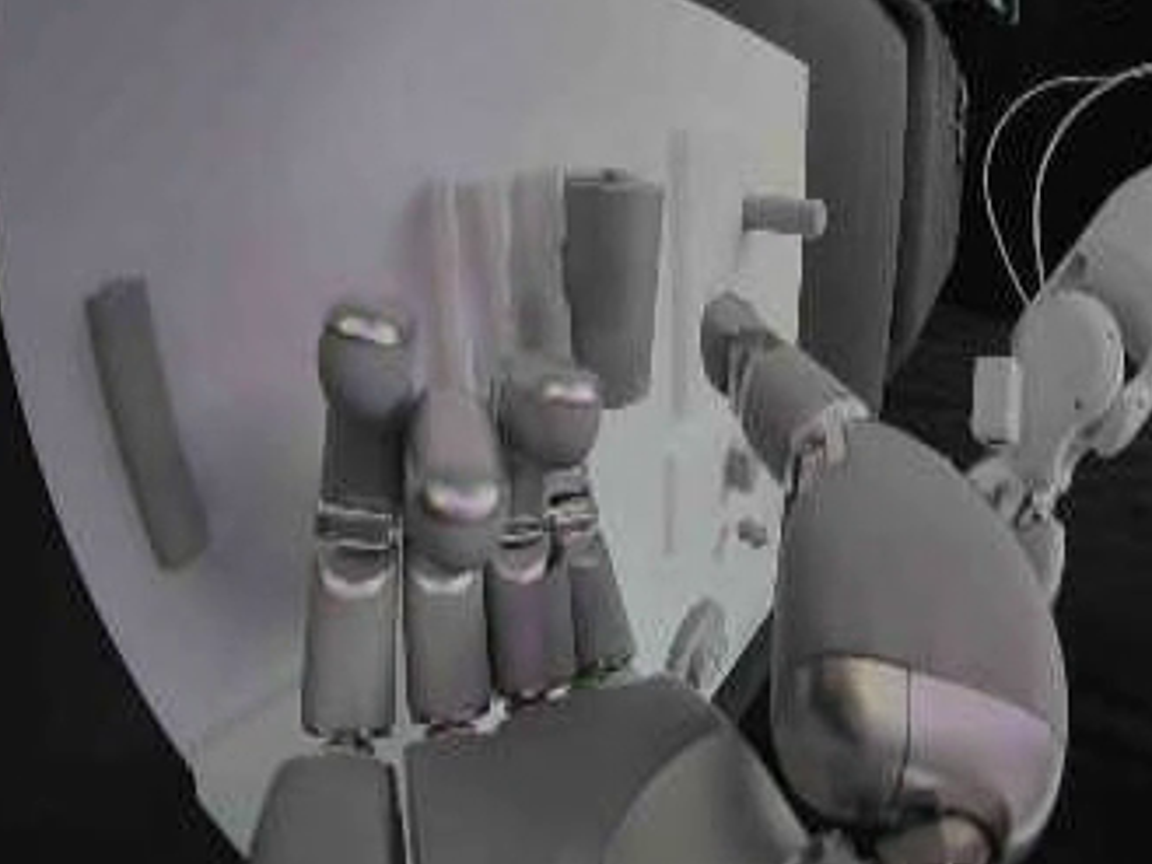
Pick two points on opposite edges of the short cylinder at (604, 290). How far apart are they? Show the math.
Actual span ≈ 2.9 cm
Opposite edges: (565, 290), (656, 290)
Span in the image = 656 − 565 = 91 px
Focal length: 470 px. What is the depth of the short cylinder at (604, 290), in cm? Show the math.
Distance = focal length × actual span / span in the image = 470 × 2.9 / 91 = 15.0 cm
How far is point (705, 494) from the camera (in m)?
0.26
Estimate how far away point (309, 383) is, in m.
0.10
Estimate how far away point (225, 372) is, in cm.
8.5
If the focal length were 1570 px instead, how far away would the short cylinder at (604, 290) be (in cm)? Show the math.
Distance = focal length × actual span / span in the image = 1570 × 2.9 / 91 = 50.0 cm
